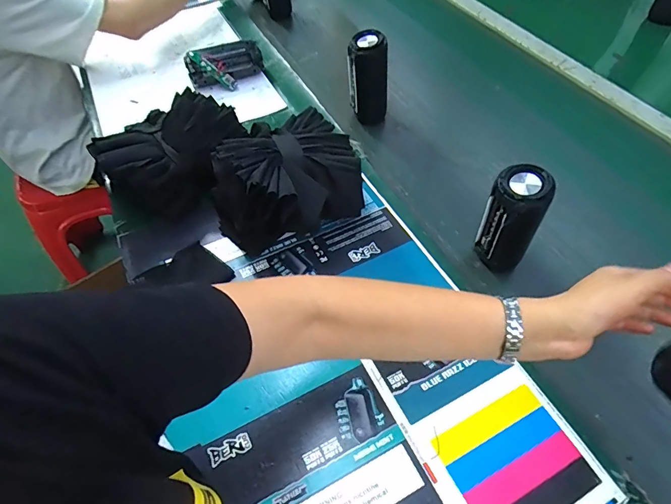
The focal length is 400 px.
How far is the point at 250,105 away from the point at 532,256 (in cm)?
54.3

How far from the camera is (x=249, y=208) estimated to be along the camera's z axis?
0.482 metres

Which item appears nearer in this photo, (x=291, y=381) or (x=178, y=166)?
(x=291, y=381)

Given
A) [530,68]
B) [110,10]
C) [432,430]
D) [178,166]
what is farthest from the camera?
[530,68]

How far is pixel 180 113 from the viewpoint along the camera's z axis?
55.3 centimetres

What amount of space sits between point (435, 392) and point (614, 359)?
0.720 feet

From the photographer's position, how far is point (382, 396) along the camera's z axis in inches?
17.32

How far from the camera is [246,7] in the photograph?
0.957 metres

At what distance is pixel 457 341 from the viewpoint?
0.345 meters

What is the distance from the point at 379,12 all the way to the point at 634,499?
0.906m

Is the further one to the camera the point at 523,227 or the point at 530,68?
the point at 530,68

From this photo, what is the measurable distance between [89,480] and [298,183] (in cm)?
38.1

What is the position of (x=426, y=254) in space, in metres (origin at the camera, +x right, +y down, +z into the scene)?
(0.122, 0.003, 0.539)

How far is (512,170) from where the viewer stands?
0.456 m

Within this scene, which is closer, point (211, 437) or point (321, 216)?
point (211, 437)

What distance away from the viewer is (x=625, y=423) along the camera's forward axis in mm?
425

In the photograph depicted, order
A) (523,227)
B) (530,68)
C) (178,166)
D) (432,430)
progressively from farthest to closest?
(530,68), (178,166), (523,227), (432,430)

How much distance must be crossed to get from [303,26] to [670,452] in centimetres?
99.1

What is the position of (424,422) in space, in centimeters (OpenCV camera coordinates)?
(9.4, 17.9, 42.3)

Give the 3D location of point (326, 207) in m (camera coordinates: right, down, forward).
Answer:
(-0.012, -0.057, 0.512)

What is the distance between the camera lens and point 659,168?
0.623m

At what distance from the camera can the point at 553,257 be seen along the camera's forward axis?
1.739ft

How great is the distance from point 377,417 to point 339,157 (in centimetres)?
30.8
